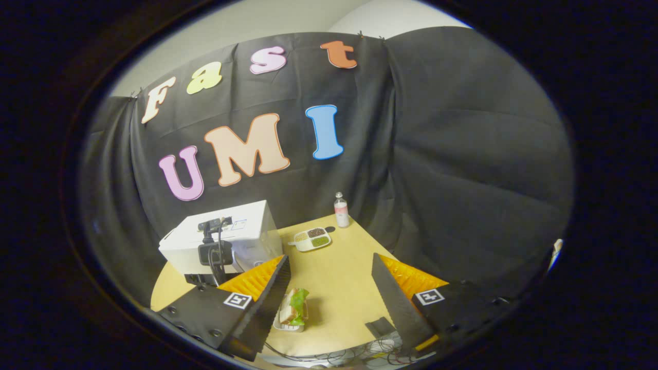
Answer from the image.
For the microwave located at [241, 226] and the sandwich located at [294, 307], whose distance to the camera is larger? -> The microwave
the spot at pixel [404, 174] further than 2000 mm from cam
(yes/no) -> No
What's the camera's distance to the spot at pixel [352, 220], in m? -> 0.852 m
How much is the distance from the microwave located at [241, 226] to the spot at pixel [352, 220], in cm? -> 56.4 cm
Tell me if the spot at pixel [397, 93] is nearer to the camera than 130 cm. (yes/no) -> Yes
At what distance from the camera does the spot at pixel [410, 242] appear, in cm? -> 97.6 cm
